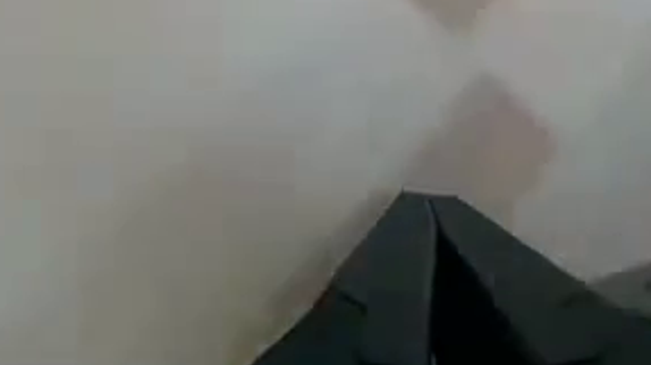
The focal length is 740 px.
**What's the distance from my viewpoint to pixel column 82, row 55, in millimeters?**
Approximately 84mm.

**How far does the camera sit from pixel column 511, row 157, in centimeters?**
The depth is 9.4cm.

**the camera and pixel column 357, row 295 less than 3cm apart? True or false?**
False.

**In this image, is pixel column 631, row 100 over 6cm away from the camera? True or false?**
True.

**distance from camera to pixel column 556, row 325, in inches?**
Approximately 2.7in.

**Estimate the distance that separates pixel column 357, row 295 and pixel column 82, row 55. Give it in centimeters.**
About 4.1cm apart.

